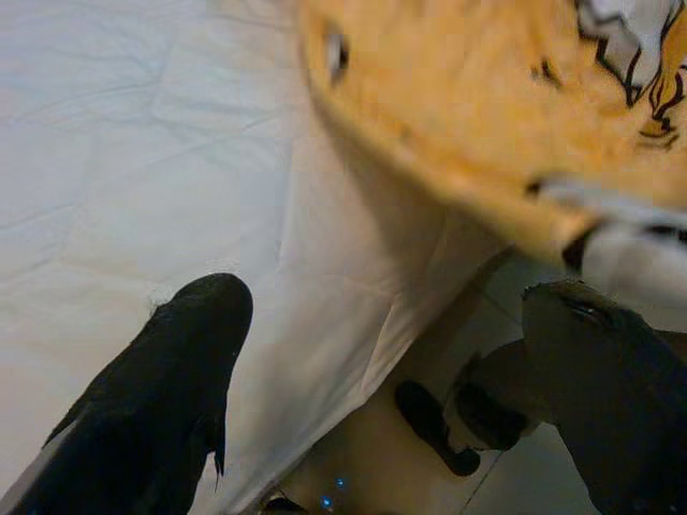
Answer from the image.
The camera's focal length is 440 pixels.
What distance separates the spot at (284,255) from the camera in m? 0.253 m
What depth does the camera see the spot at (137,141) at in m? 0.259 m
What depth does the camera see the spot at (584,292) at in m? 0.086 m
Which one is more in the foreground, the spot at (151,153) or the spot at (266,24)? The spot at (151,153)
